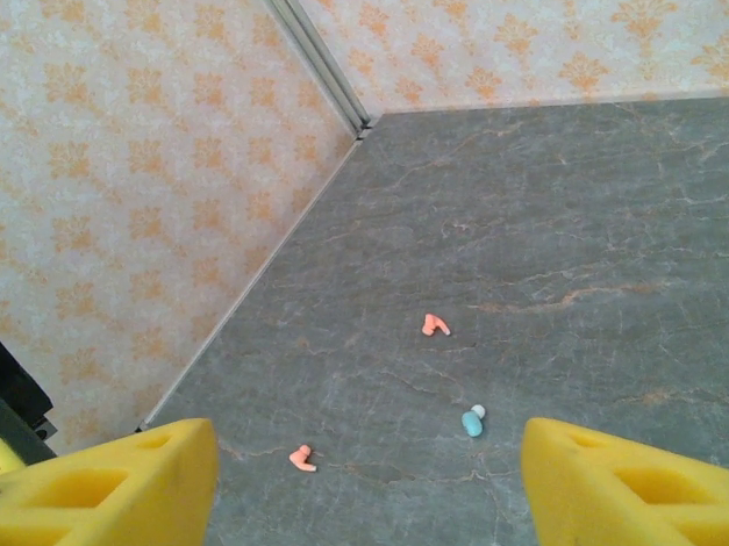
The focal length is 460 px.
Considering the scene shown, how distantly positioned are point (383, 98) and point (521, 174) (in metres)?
0.355

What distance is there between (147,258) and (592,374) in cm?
60.8

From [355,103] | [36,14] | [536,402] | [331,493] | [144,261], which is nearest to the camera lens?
[536,402]

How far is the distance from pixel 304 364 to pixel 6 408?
16.57 inches

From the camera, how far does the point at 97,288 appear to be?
64.1 cm

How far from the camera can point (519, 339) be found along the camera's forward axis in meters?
0.427

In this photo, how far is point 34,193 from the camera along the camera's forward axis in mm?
568

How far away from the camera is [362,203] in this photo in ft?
2.261

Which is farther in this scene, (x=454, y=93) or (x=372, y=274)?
(x=454, y=93)

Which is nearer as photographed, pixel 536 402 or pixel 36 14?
pixel 536 402

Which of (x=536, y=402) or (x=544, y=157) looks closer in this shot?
(x=536, y=402)

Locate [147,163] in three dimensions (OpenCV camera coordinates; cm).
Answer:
(-31.4, -15.9, 65.2)

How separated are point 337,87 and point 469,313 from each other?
54.0 centimetres

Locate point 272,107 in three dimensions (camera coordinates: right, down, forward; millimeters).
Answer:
(-156, -282, 769)

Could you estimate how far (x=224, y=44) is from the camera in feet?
2.272

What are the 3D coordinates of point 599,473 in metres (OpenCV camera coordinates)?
(0.035, 0.030, 0.067)

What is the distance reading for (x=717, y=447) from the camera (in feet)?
1.004

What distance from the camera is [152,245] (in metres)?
0.682

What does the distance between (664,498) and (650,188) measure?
1.521ft

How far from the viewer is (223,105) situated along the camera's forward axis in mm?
711

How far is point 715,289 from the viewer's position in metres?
0.364

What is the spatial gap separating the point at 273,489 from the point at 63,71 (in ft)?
1.843

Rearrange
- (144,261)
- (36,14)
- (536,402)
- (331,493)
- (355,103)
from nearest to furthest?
(536,402) < (331,493) < (36,14) < (144,261) < (355,103)
